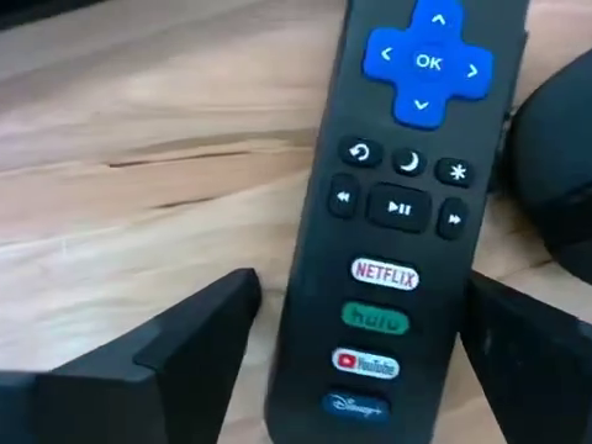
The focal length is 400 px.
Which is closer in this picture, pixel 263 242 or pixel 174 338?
pixel 174 338

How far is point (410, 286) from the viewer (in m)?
0.090

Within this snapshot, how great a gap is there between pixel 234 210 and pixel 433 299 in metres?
0.055

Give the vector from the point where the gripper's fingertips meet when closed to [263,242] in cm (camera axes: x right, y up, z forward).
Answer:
(-2.7, 1.3, 0.1)

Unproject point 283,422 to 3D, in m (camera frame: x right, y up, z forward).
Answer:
(-0.003, -0.046, 0.092)

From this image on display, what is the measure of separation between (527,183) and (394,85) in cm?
4.1

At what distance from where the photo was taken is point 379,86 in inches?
3.45

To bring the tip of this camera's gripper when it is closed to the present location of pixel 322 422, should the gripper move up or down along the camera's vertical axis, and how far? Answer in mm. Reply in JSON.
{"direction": "down", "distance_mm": 27}

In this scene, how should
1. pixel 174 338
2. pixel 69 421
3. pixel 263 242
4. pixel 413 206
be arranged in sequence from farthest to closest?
pixel 263 242
pixel 413 206
pixel 174 338
pixel 69 421

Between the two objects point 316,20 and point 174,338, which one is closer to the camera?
point 174,338

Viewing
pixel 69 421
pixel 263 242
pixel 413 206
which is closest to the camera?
pixel 69 421

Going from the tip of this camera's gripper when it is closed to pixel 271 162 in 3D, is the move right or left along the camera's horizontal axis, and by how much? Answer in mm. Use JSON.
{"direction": "left", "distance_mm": 25}

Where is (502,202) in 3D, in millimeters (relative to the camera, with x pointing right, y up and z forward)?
(57, 5, 106)

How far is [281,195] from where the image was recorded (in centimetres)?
10.8

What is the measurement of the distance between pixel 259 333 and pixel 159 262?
3.3 cm

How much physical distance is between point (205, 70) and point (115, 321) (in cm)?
7.1

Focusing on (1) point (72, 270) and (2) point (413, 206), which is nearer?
(2) point (413, 206)

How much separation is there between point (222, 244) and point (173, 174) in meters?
0.023

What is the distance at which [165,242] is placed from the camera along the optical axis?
0.361 feet

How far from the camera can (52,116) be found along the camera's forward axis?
0.357 ft

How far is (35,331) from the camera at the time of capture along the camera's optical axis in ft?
0.373

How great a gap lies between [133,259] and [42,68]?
0.055 metres

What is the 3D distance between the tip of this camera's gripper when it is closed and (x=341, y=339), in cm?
2.3

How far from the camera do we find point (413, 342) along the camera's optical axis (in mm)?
91

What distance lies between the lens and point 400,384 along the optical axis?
0.300 ft

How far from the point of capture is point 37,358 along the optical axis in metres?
0.114

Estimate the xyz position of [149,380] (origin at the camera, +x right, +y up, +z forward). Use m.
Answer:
(-0.020, -0.022, 0.057)
